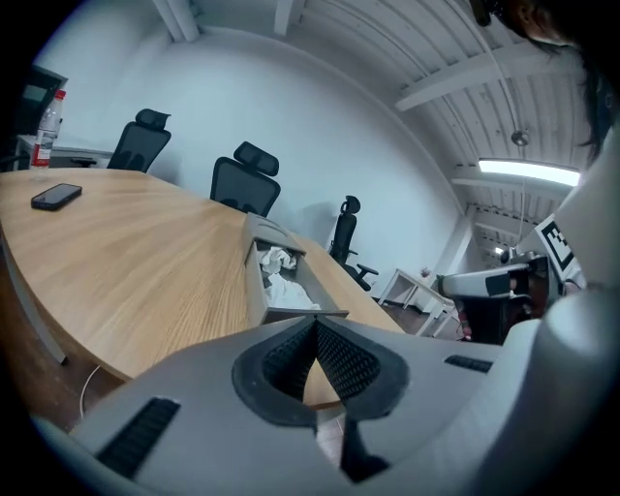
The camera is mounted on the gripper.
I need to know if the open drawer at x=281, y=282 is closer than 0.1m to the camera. no
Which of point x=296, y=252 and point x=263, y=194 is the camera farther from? point x=263, y=194
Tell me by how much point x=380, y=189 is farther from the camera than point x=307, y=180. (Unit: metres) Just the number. 0.25
